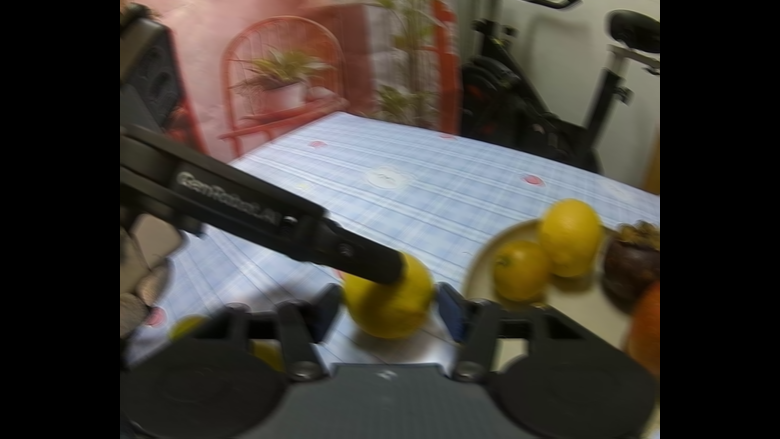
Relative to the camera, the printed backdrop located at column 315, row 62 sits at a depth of seven hundred ninety-three millimetres.
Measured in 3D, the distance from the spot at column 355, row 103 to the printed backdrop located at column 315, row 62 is two hundred eighteen millimetres.
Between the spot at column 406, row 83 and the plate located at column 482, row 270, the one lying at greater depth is the spot at column 406, row 83.
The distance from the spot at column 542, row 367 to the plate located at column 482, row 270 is one hundred forty-two millimetres.
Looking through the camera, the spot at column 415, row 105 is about one thousand forty-three millimetres away.
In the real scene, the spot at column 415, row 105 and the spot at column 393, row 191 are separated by eight hundred forty-five millimetres, point to point.
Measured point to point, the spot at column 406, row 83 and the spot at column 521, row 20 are seven hundred ten millimetres apart.
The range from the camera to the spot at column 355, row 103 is nine hundred forty-one millimetres.
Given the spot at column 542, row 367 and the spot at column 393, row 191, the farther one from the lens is the spot at column 393, row 191.
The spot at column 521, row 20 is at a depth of nine hundred sixty-five millimetres.
